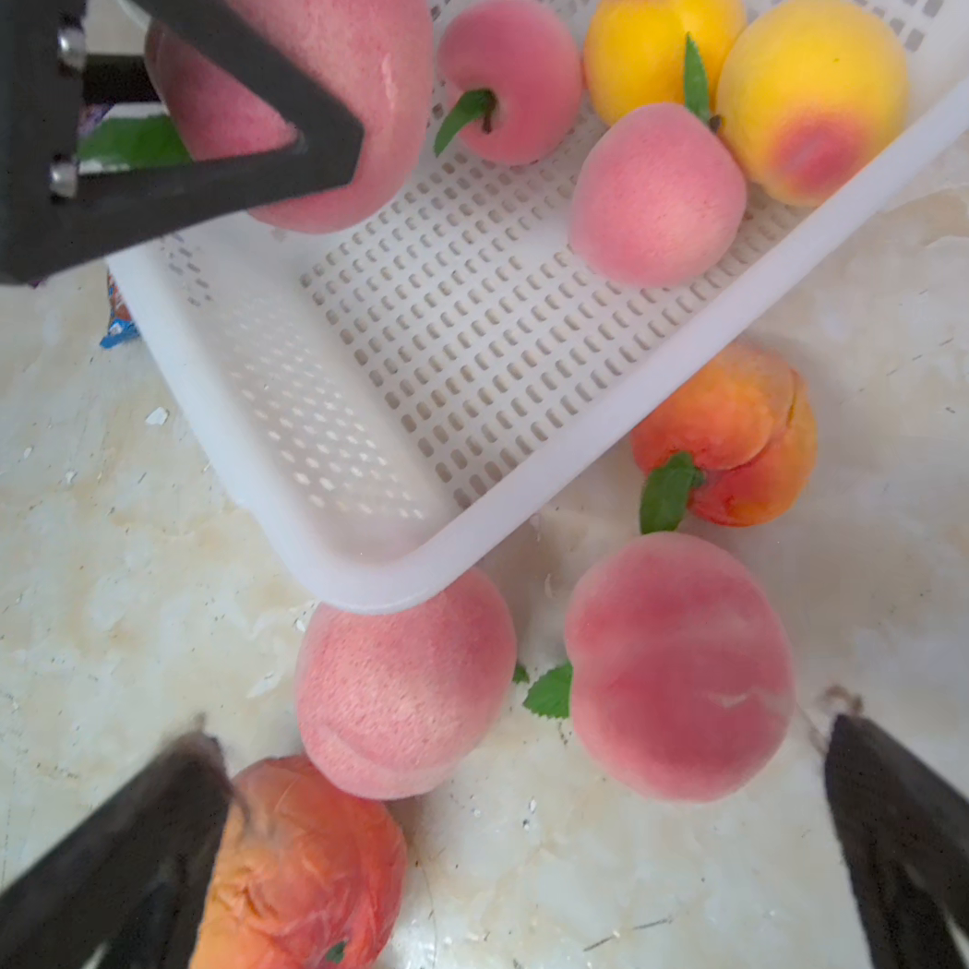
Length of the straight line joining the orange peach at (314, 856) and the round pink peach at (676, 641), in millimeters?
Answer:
136 millimetres
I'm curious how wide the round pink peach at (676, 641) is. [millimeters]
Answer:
71 millimetres
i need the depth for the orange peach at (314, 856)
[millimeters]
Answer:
204 millimetres
